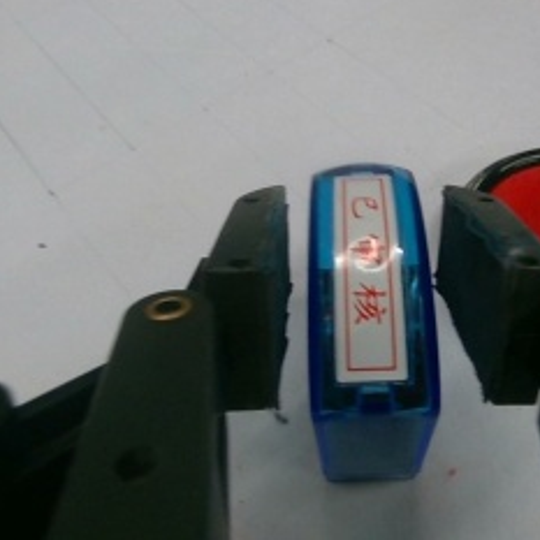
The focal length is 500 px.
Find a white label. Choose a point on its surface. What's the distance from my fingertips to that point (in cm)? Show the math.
Where the fingertips would meet: pixel (360, 240), depth ≈ 10.8 cm
White label: pixel (369, 337), depth ≈ 7.5 cm
Forward = object depth − fingertip depth = 7.5 − 10.8 = -3.3 cm
Right of the fingertips ≈ 0.0 cm
Down from the fingertips ≈ 1.6 cm
Distance = √(forward² + right² + down²) = √((-3.3)² + 0.0² + 1.6²) = 3.7 cm
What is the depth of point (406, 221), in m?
0.084
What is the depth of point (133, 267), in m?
0.149
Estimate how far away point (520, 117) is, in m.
0.178
